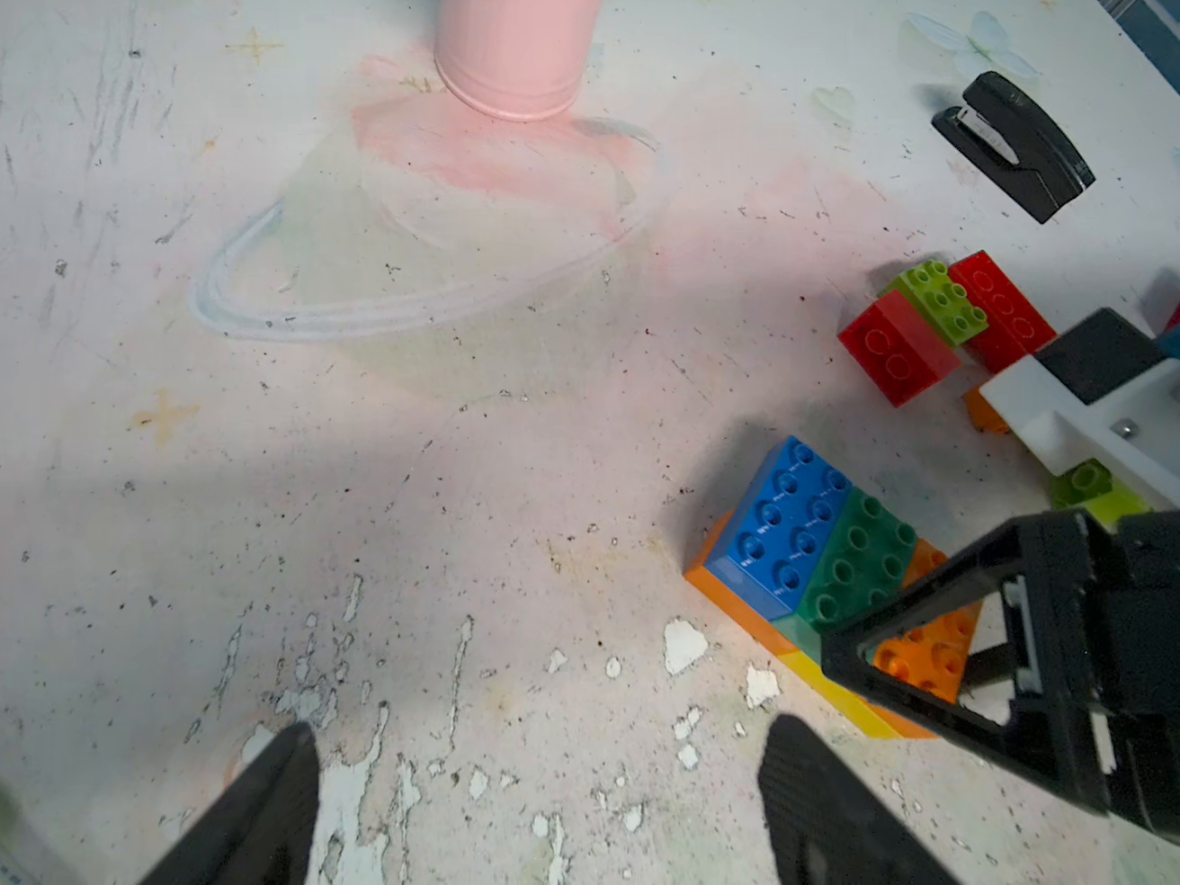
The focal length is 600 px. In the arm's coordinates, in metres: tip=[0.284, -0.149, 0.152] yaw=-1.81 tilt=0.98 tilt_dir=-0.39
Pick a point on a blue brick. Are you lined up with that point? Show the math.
Blue brick: pixel (762, 560)
Where the gripper would land if it went straight down: (451, 731)
Error right in the picture ≈ 0.110 m
Error up in the picture ≈ 0.052 m
Picture right, in the arm's axes = (cos(yaw), sin(yaw)) = (cos(-1.81), sin(-1.81)) = (-0.237, -0.972)
Picture up, in the arm's axes = (-sin(yaw), cos(yaw)) = (0.972, -0.237)
Move = error right · picture right + error up · picture up = 0.110 · (-0.237, -0.972) + 0.052 · (0.972, -0.237) = (0.024, -0.119) m
Goal = tip + move = (0.284, -0.149) + (0.024, -0.119) = (0.308, -0.268) m
Length of the move = √(0.024² + (-0.119)²) = 0.121 m
Lined up (within 0.02 m)? 0.121 ≥ 0.02, so no
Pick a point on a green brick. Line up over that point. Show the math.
Green brick: pixel (924, 283)
Where the gripper would land if it went straight down: (451, 731)
Error right in the picture ≈ 0.247 m
Error up in the picture ≈ 0.207 m
Picture right, in the arm's axes = (cos(yaw), sin(yaw)) = (cos(-1.81), sin(-1.81)) = (-0.237, -0.972)
Picture up, in the arm's axes = (-sin(yaw), cos(yaw)) = (0.972, -0.237)
Move = error right · picture right + error up · picture up = 0.247 · (-0.237, -0.972) + 0.207 · (0.972, -0.237) = (0.143, -0.289) m
Goal = tip + move = (0.284, -0.149) + (0.143, -0.289) = (0.427, -0.438) m
Length of the move = √(0.143² + (-0.289)²) = 0.322 m
Lined up to begin with (within 0.02 m)? 0.322 ≥ 0.02, so no
